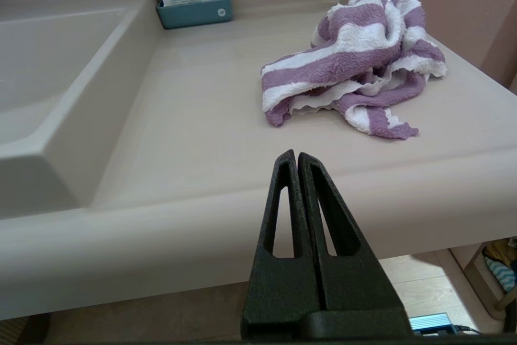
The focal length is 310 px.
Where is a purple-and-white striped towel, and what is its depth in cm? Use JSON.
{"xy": [370, 61], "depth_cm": 26.3}
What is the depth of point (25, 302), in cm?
22.6
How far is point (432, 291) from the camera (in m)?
0.945
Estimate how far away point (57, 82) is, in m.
0.422
